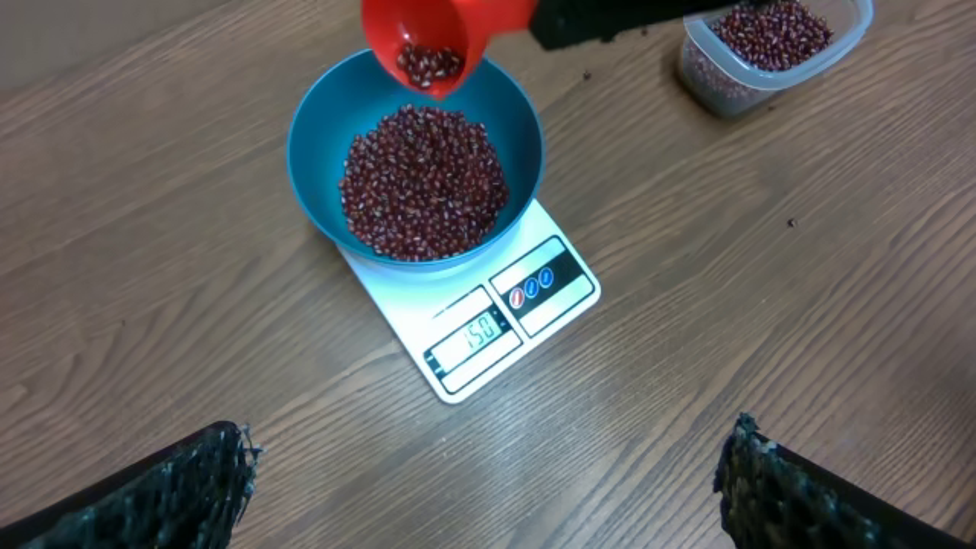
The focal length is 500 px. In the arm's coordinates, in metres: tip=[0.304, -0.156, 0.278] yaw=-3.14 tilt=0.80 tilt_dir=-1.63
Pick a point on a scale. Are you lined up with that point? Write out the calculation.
Scale: at (400, 311)
Spot straight below the gripper: (460, 451)
Offset right in the image ≈ -0.049 m
Offset up in the image ≈ 0.098 m
Image right, in the arm's axes = (cos(yaw), sin(yaw)) = (cos(-3.14), sin(-3.14)) = (-1.000, -0.002)
Image up, in the arm's axes = (-sin(yaw), cos(yaw)) = (0.002, -1.000)
Move = offset right · image right + offset up · image up = -0.049 · (-1.000, -0.002) + 0.098 · (0.002, -1.000) = (0.049, -0.098) m
Target = tip + move = (0.304, -0.156) + (0.049, -0.098) = (0.353, -0.254) m
Length of the move = √(0.049² + (-0.098)²) = 0.110 m
Lined up (within 0.02 m)? 0.110 ≥ 0.02, so no
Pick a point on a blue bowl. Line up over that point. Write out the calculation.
Blue bowl: at (313, 168)
Spot straight below the gripper: (460, 451)
Offset right in the image ≈ -0.109 m
Offset up in the image ≈ 0.183 m
Image right, in the arm's axes = (cos(yaw), sin(yaw)) = (cos(-3.14), sin(-3.14)) = (-1.000, -0.002)
Image up, in the arm's axes = (-sin(yaw), cos(yaw)) = (0.002, -1.000)
Move = offset right · image right + offset up · image up = -0.109 · (-1.000, -0.002) + 0.183 · (0.002, -1.000) = (0.109, -0.183) m
Target = tip + move = (0.304, -0.156) + (0.109, -0.183) = (0.413, -0.339) m
Length of the move = √(0.109² + (-0.183)²) = 0.213 m
Lined up to begin with (within 0.02 m)? 0.213 ≥ 0.02, so no
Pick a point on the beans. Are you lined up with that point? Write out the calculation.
Beans: at (423, 182)
Spot straight below the gripper: (460, 451)
Offset right in the image ≈ -0.035 m
Offset up in the image ≈ 0.187 m
Image right, in the arm's axes = (cos(yaw), sin(yaw)) = (cos(-3.14), sin(-3.14)) = (-1.000, -0.002)
Image up, in the arm's axes = (-sin(yaw), cos(yaw)) = (0.002, -1.000)
Move = offset right · image right + offset up · image up = -0.035 · (-1.000, -0.002) + 0.187 · (0.002, -1.000) = (0.035, -0.187) m
Target = tip + move = (0.304, -0.156) + (0.035, -0.187) = (0.339, -0.343) m
Length of the move = √(0.035² + (-0.187)²) = 0.190 m
Lined up (within 0.02 m)? 0.190 ≥ 0.02, so no
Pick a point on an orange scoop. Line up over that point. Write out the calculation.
Orange scoop: at (481, 23)
Spot straight below the gripper: (460, 451)
Offset right in the image ≈ 0.000 m
Offset up in the image ≈ 0.177 m
Image right, in the arm's axes = (cos(yaw), sin(yaw)) = (cos(-3.14), sin(-3.14)) = (-1.000, -0.002)
Image up, in the arm's axes = (-sin(yaw), cos(yaw)) = (0.002, -1.000)
Move = offset right · image right + offset up · image up = 0.000 · (-1.000, -0.002) + 0.177 · (0.002, -1.000) = (0.000, -0.177) m
Target = tip + move = (0.304, -0.156) + (0.000, -0.177) = (0.304, -0.333) m
Length of the move = √(0.000² + (-0.177)²) = 0.177 m
Lined up to begin with (within 0.02 m)? 0.177 ≥ 0.02, so no
